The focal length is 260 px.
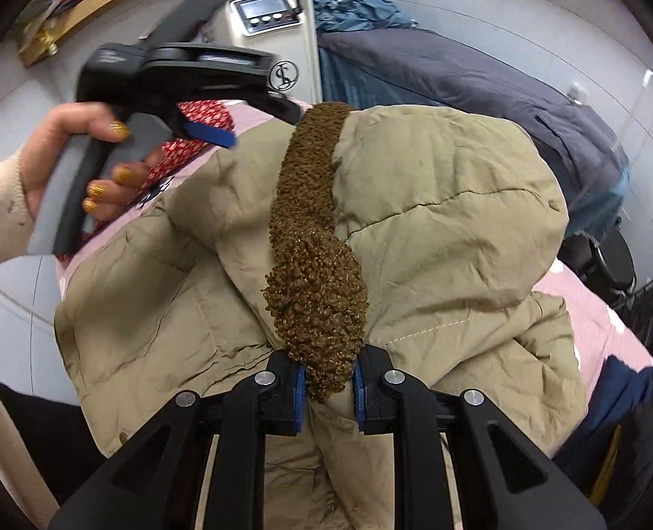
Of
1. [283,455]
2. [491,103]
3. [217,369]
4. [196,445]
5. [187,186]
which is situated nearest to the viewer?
[196,445]

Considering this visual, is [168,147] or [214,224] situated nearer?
[214,224]

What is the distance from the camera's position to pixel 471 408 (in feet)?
0.193

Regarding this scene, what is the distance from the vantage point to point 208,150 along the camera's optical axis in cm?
50.3

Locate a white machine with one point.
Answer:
(267, 23)

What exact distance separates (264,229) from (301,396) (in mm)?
174

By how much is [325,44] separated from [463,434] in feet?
5.346

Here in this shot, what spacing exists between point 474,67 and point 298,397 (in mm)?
1173

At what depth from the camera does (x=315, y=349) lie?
3.47 inches

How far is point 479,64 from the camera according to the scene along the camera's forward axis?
27.61 inches

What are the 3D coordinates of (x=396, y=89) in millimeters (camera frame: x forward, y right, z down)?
(892, 294, -735)

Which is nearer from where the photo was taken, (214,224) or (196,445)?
(196,445)

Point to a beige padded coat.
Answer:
[434,222]

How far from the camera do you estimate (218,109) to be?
1.587 feet

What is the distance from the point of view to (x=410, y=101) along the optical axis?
2.846 feet

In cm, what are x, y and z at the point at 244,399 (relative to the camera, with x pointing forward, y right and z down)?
(6.8, -2.4, 4.0)

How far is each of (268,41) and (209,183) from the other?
899 mm

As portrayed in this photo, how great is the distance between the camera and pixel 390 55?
2.685 ft

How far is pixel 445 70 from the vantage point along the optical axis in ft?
2.251
